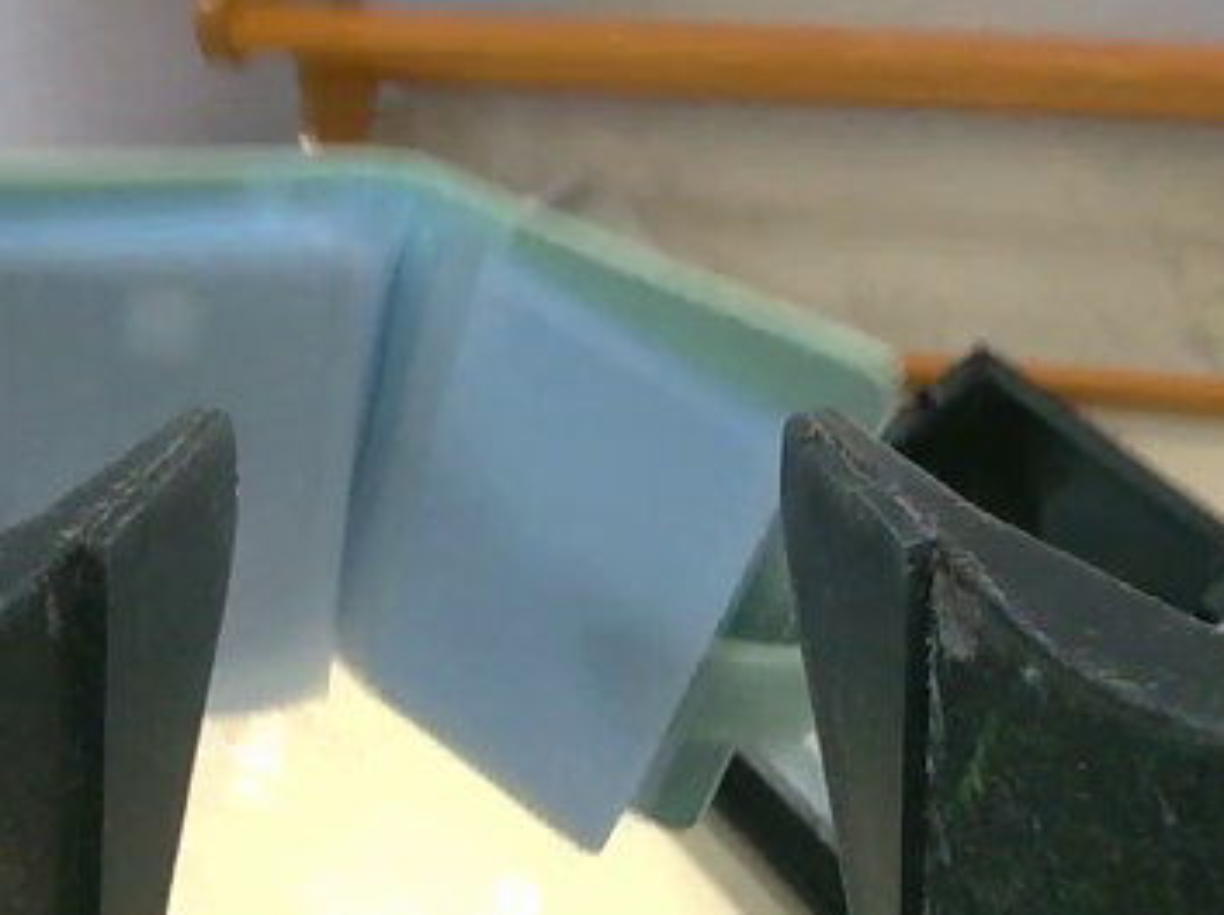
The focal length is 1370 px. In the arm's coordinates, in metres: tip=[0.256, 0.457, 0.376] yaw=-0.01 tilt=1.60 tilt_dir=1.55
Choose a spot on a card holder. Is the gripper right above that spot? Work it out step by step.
Card holder: pixel (424, 448)
Going straight down, the gripper lands at: (567, 755)
Error right in the image ≈ -0.018 m
Error up in the image ≈ 0.034 m
Image right, in the arm's axes = (cos(yaw), sin(yaw)) = (cos(-0.01), sin(-0.01)) = (1.000, -0.010)
Image up, in the arm's axes = (-sin(yaw), cos(yaw)) = (0.010, 1.000)
Move = error right × image right + error up × image up = -0.018 × (1.000, -0.010) + 0.034 × (0.010, 1.000) = (-0.018, 0.034) m
Target = tip + move = (0.256, 0.457) + (-0.018, 0.034) = (0.238, 0.491) m
Distance to move = √((-0.018)² + 0.034²) = 0.038 m
Lined up (within 0.02 m)? 0.038 ≥ 0.02, so no
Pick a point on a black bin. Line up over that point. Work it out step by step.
Black bin: pixel (1066, 466)
Going straight down, the gripper lands at: (567, 755)
Error right in the image ≈ 0.166 m
Error up in the image ≈ 0.179 m
Image right, in the arm's axes = (cos(yaw), sin(yaw)) = (cos(-0.01), sin(-0.01)) = (1.000, -0.010)
Image up, in the arm's axes = (-sin(yaw), cos(yaw)) = (0.010, 1.000)
Move = error right × image right + error up × image up = 0.166 × (1.000, -0.010) + 0.179 × (0.010, 1.000) = (0.168, 0.177) m
Target = tip + move = (0.256, 0.457) + (0.168, 0.177) = (0.424, 0.634) m
Distance to move = √(0.168² + 0.177²) = 0.244 m
Lined up before moving (within 0.02 m)? 0.244 ≥ 0.02, so no
